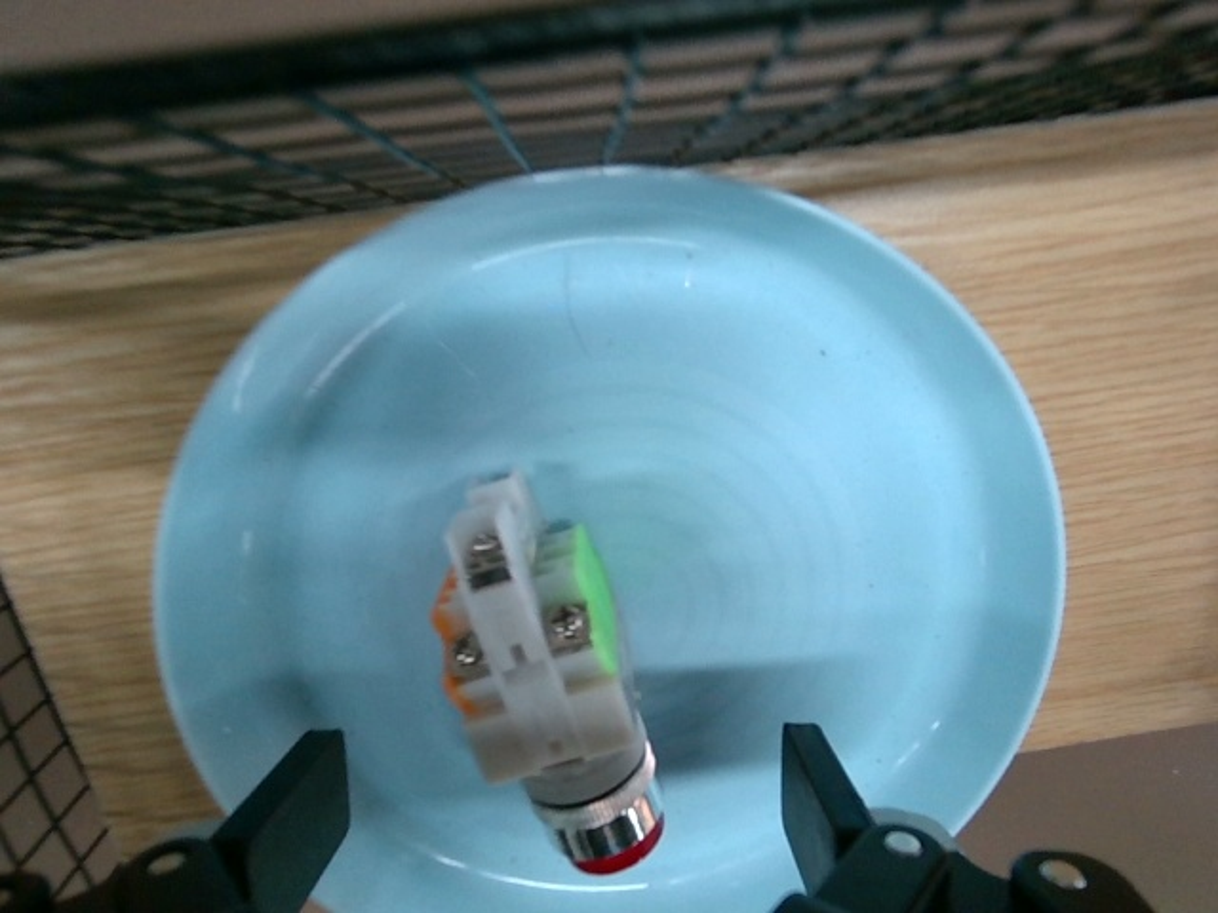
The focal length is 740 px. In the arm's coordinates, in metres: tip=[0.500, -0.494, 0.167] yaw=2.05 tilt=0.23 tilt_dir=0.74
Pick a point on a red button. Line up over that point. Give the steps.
Red button: pixel (543, 666)
Where the gripper would land: (568, 743)
Offset right in the image ≈ -0.003 m
Offset up in the image ≈ 0.036 m
Image right, in the arm's axes = (cos(yaw), sin(yaw)) = (cos(2.05), sin(2.05)) = (-0.461, 0.887)
Image up, in the arm's axes = (-sin(yaw), cos(yaw)) = (-0.887, -0.461)
Move = offset right · image right + offset up · image up = -0.003 · (-0.461, 0.887) + 0.036 · (-0.887, -0.461) = (-0.031, -0.019) m
New position = tip + move = (0.500, -0.494) + (-0.031, -0.019) = (0.469, -0.513) m
Distance to move = √((-0.031)² + (-0.019)²) = 0.036 m
Lined up before moving (within 0.02 m)? 0.036 ≥ 0.02, so no
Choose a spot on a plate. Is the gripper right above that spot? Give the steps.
Plate: pixel (819, 457)
Where the gripper would land: (568, 743)
Offset right in the image ≈ 0.058 m
Offset up in the image ≈ 0.060 m
Image right, in the arm's axes = (cos(yaw), sin(yaw)) = (cos(2.05), sin(2.05)) = (-0.461, 0.887)
Image up, in the arm's axes = (-sin(yaw), cos(yaw)) = (-0.887, -0.461)
Move = offset right · image right + offset up · image up = 0.058 · (-0.461, 0.887) + 0.060 · (-0.887, -0.461) = (-0.080, 0.024) m
New position = tip + move = (0.500, -0.494) + (-0.080, 0.024) = (0.420, -0.470) m
Distance to move = √((-0.080)² + 0.024²) = 0.084 m
Lined up (within 0.02 m)? 0.084 ≥ 0.02, so no
